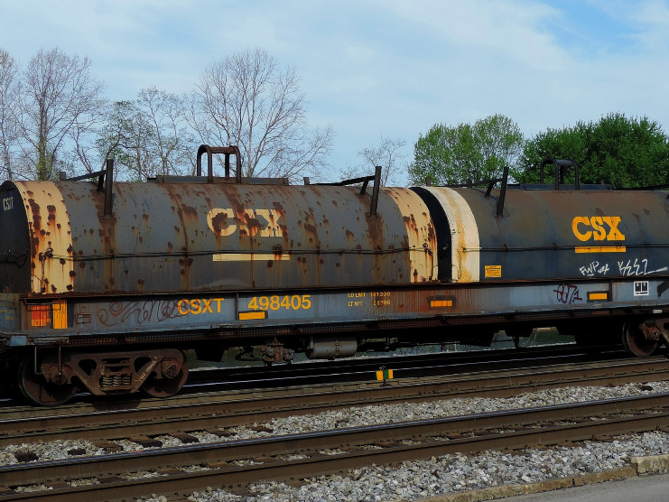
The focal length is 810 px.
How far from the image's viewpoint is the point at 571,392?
1305 cm

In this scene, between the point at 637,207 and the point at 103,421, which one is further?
the point at 637,207

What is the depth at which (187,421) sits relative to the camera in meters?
10.9

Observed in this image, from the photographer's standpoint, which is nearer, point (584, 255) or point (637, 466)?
point (637, 466)

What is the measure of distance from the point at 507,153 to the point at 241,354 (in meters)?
57.6

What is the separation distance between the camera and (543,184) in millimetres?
16496

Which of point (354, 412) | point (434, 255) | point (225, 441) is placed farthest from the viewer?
point (434, 255)

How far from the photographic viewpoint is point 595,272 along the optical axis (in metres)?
15.6

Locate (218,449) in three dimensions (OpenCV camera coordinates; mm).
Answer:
(-1242, 2135, 8823)

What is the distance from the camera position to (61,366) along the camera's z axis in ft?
38.9

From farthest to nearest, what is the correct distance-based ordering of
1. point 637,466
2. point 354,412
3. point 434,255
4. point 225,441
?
point 434,255
point 354,412
point 225,441
point 637,466

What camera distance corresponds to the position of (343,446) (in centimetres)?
938

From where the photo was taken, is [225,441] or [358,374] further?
[358,374]

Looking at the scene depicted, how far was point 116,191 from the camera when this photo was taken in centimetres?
1264

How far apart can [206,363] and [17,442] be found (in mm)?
13456

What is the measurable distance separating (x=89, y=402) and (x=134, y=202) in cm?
316

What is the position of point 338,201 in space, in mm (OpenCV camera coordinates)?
(65, -850, 13943)

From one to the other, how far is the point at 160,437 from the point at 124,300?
2.49 meters

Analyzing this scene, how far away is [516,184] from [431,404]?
216 inches

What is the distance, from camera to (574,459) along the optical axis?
8.79m

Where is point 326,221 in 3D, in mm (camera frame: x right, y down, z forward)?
(-134, -493, 13561)

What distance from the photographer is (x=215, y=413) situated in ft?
38.7

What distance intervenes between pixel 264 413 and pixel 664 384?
7.11 metres
